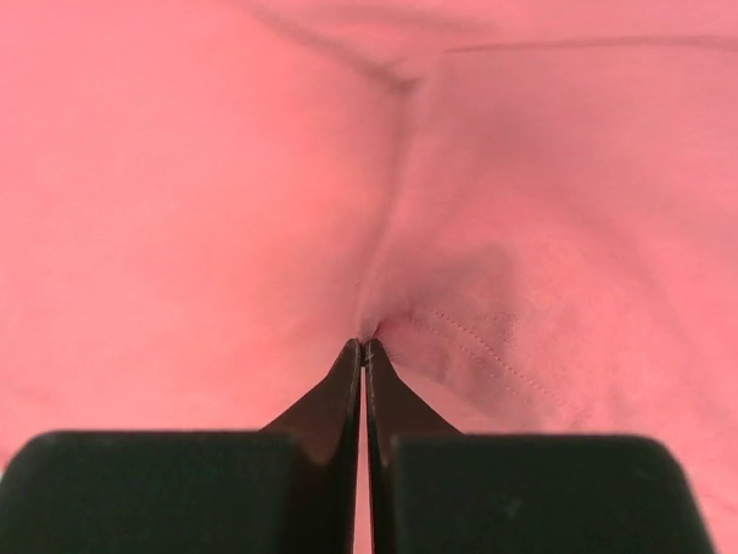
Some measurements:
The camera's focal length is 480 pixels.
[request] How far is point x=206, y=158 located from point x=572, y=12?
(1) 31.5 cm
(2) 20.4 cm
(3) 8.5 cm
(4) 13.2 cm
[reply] (4) 13.2 cm
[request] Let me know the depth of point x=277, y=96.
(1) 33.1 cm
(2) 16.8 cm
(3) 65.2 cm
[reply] (2) 16.8 cm
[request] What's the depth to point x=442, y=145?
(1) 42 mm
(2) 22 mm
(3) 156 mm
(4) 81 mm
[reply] (3) 156 mm
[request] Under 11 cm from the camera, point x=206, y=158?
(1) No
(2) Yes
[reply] (1) No
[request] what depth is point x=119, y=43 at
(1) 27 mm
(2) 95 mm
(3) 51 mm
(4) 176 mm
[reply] (4) 176 mm
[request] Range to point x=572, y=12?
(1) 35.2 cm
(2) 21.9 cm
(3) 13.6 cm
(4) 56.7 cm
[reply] (3) 13.6 cm
